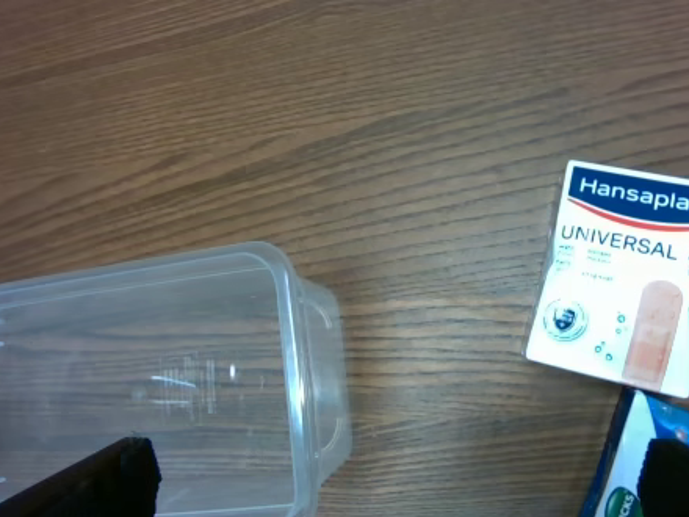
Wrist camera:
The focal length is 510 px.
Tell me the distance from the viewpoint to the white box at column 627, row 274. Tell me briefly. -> Maybe 25.0 cm.
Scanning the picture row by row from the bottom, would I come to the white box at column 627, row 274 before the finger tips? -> No.
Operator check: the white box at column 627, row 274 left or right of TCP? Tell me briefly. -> Easy: right.
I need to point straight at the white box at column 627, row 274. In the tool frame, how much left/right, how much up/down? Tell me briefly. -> Shift 11.5 cm right and 3.0 cm down.
